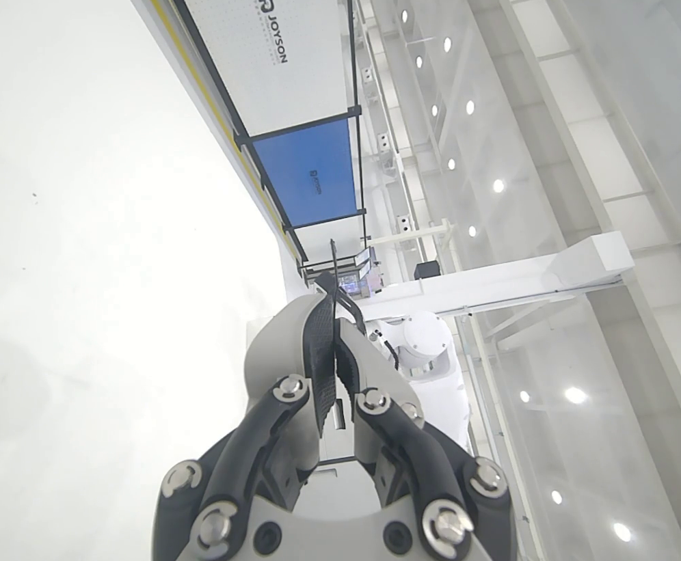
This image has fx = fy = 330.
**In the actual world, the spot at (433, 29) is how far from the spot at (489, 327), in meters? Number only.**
4.772

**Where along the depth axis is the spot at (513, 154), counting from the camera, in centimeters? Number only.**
433.3

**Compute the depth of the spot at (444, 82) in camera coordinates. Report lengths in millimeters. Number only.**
5163

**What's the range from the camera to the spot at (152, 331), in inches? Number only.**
10.4

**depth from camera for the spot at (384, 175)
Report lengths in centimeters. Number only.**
535.2

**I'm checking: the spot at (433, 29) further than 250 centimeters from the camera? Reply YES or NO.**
YES.

